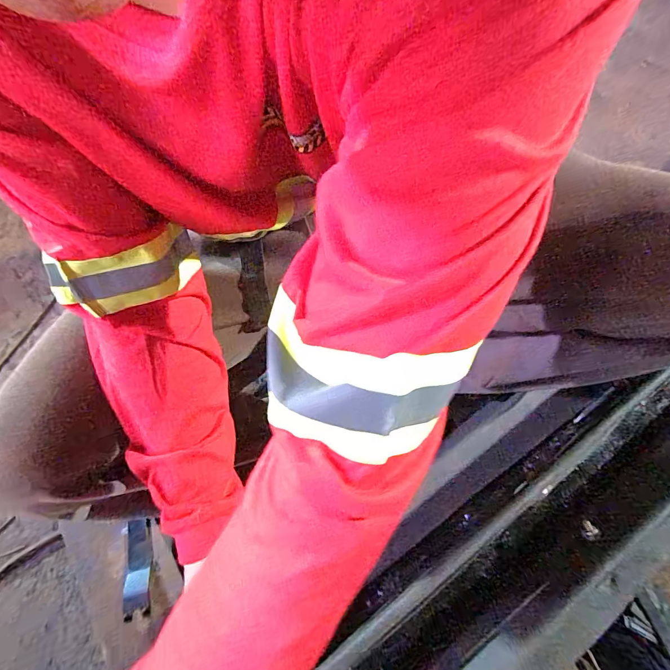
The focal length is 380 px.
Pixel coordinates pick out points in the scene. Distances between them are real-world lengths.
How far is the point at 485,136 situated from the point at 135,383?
0.32 meters

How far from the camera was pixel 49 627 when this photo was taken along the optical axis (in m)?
0.62

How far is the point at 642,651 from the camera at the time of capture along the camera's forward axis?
0.52 meters

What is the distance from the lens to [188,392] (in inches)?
13.32

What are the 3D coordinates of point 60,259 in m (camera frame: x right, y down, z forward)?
(-0.193, -0.054, 0.270)

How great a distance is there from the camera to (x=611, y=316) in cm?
35.8

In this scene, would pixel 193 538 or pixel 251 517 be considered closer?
pixel 251 517

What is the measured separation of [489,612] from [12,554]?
754 millimetres

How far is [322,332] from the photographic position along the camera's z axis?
0.15 meters

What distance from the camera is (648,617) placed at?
521mm

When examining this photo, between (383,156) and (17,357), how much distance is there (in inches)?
36.51

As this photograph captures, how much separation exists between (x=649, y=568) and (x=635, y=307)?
0.869 feet

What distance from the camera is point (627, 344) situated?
346 millimetres

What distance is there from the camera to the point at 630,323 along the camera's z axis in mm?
343

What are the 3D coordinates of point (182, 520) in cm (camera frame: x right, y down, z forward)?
(-13.1, 15.9, 33.3)

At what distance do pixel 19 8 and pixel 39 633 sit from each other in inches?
32.27

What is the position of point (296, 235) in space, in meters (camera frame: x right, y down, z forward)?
(-0.039, -0.101, 0.378)

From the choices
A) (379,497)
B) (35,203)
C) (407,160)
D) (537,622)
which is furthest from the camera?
(537,622)

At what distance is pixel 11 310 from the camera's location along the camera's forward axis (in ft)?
2.71

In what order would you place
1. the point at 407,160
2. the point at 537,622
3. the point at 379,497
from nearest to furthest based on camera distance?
the point at 407,160 < the point at 379,497 < the point at 537,622

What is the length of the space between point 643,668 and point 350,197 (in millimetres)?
763

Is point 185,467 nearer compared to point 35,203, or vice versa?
point 35,203

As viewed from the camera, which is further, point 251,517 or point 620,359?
point 620,359
